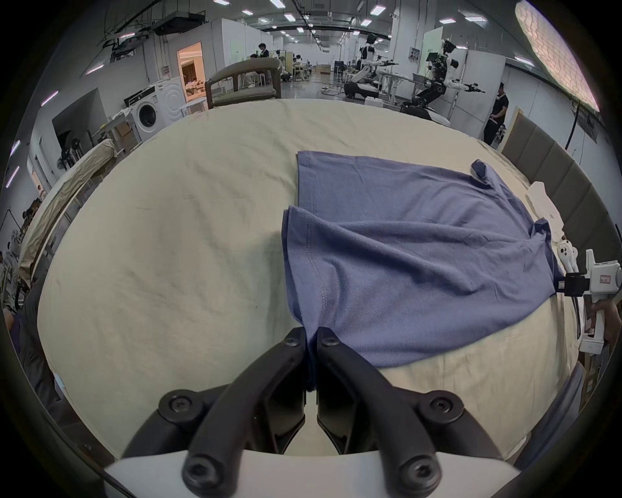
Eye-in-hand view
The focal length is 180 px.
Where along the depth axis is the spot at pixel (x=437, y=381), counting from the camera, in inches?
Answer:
4.6
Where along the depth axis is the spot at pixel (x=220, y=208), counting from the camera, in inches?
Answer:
9.0
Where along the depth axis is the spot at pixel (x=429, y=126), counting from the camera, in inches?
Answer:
22.2
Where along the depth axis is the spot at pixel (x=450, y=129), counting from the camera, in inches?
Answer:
25.2
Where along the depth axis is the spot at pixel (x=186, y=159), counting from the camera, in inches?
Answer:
12.7
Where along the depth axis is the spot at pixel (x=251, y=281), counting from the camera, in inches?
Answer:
6.9
